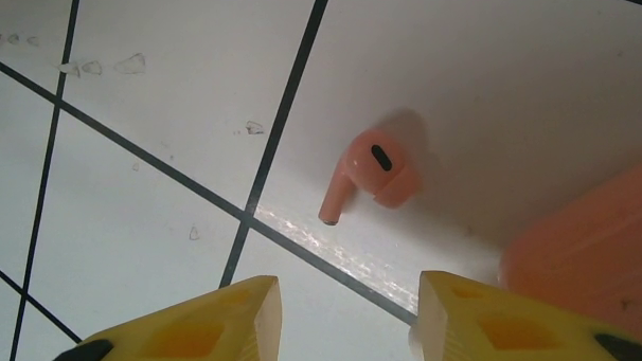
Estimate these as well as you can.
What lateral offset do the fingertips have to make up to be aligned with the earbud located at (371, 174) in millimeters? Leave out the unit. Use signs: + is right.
6

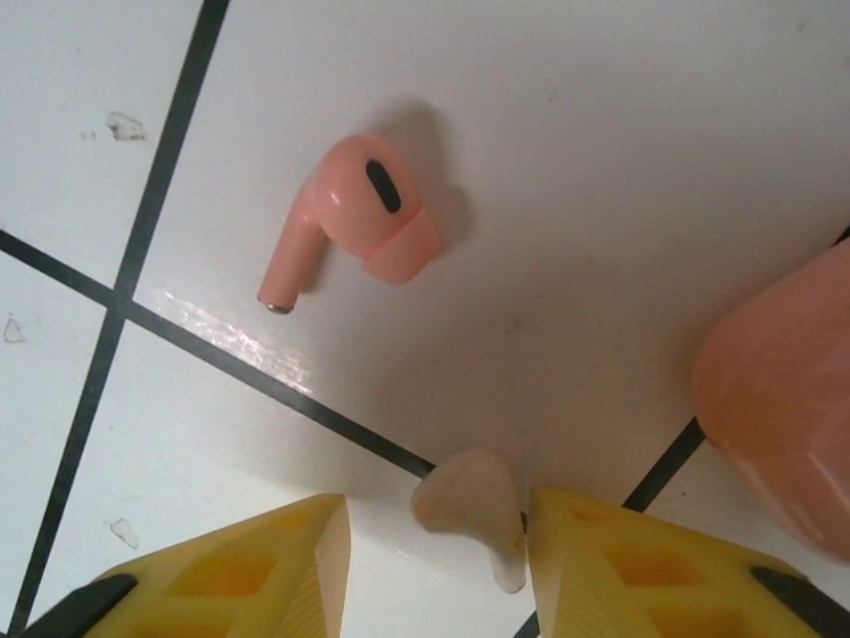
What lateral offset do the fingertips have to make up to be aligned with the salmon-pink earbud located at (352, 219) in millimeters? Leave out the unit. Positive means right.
-12

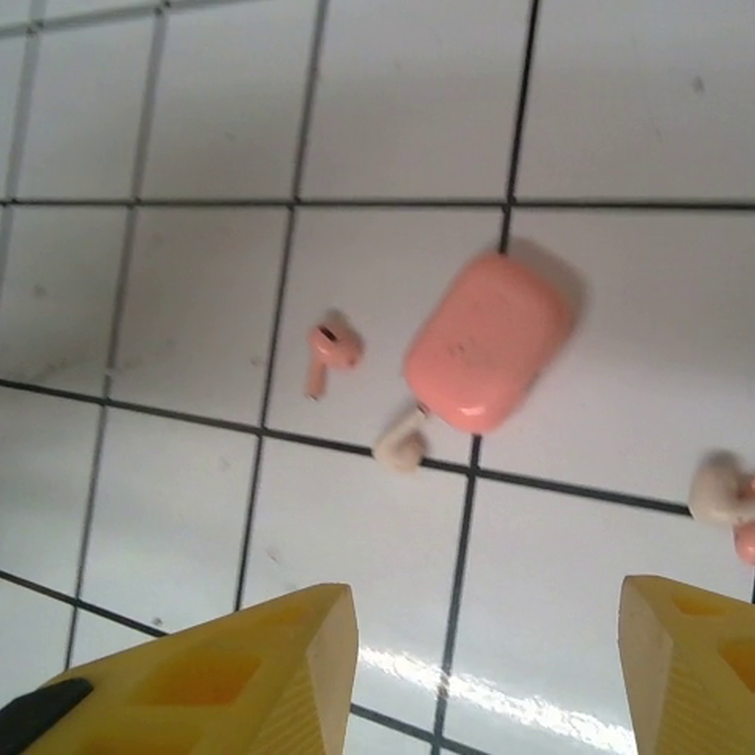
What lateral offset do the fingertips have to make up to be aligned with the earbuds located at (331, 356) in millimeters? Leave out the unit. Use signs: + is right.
-58

